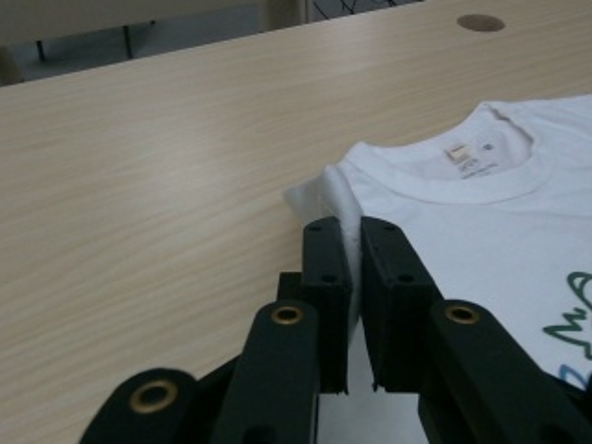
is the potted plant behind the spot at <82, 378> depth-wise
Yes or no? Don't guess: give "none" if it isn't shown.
none
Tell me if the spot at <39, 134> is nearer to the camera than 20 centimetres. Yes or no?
no
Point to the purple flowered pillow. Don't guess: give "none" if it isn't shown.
none
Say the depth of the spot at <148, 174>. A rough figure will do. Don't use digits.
twenty-seven centimetres
